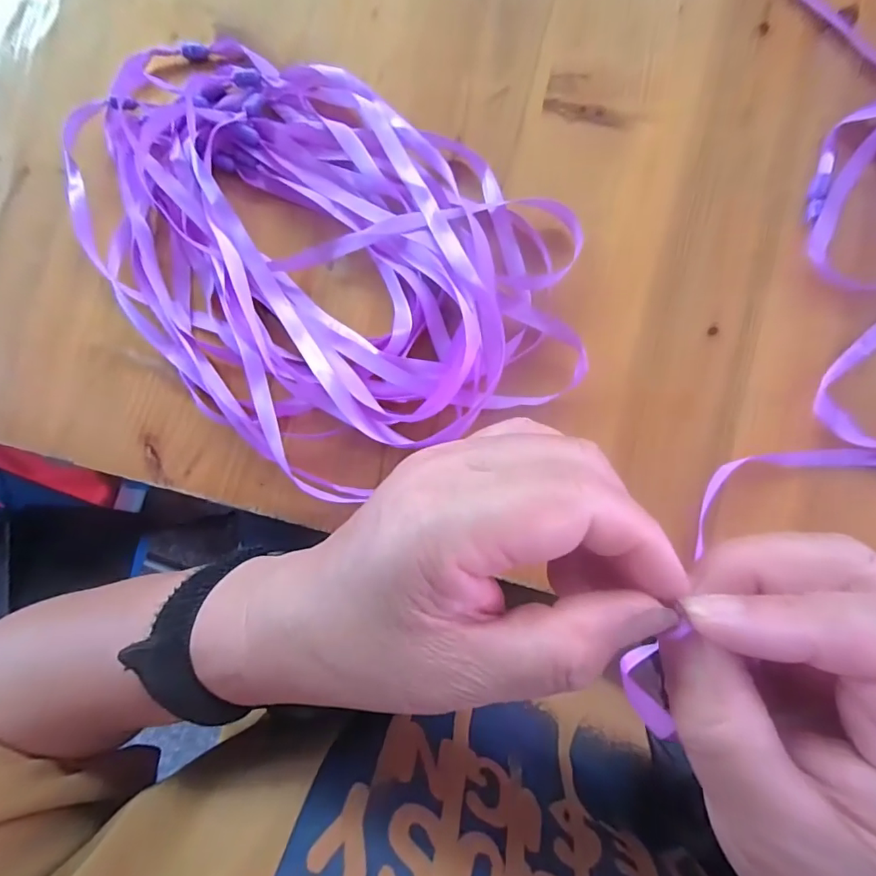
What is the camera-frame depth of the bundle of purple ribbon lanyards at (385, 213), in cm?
27.8
